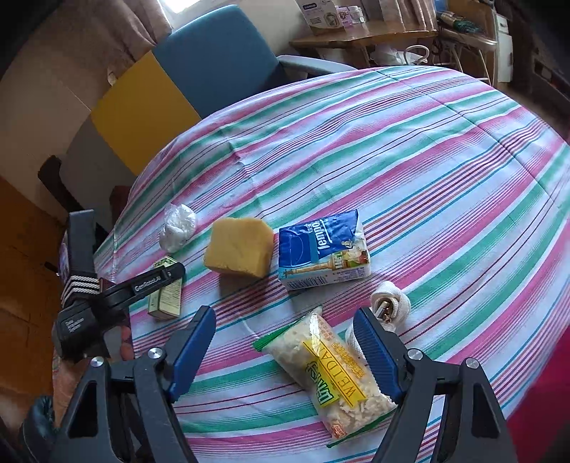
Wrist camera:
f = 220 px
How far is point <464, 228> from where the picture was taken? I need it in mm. It's about 147 millimetres away.
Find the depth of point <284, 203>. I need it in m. Somewhere near 0.245 metres.
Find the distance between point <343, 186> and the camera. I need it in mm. It's 222 millimetres away.
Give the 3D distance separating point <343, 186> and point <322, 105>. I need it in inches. approx 7.6 inches
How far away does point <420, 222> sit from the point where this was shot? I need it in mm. Maybe 170 millimetres.
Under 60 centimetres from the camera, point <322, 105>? Yes
